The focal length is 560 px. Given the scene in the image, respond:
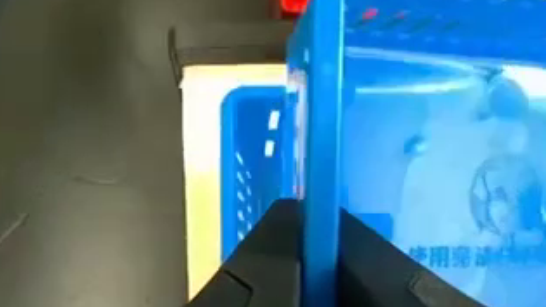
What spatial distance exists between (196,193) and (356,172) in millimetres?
108

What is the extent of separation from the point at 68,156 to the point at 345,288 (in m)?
0.358

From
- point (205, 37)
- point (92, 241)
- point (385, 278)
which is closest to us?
point (385, 278)

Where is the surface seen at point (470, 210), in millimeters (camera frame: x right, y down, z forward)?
(60, 17, 173)

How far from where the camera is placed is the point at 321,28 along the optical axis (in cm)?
8.6

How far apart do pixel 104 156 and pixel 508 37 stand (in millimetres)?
308

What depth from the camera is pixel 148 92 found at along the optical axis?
420mm

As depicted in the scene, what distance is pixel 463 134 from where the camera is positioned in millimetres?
174

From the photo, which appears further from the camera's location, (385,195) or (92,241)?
(92,241)

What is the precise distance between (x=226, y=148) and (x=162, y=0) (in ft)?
0.767

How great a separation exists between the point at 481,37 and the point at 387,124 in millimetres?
36

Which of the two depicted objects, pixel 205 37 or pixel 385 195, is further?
pixel 205 37

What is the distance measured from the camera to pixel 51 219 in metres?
0.385

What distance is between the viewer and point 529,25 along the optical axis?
0.150 metres

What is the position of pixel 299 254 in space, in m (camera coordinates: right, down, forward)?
(0.004, 0.015, 0.084)

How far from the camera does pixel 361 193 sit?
0.539 feet

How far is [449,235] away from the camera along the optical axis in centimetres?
17.1

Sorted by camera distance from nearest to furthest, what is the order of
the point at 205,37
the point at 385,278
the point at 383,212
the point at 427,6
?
1. the point at 385,278
2. the point at 427,6
3. the point at 383,212
4. the point at 205,37

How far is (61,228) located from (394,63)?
29.1 centimetres

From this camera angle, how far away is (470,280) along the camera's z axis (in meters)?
0.173

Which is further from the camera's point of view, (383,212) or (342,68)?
(383,212)

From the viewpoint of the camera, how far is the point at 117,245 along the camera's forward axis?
38.4cm

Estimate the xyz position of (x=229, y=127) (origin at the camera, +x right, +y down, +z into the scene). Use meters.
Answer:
(-0.020, -0.012, 0.259)
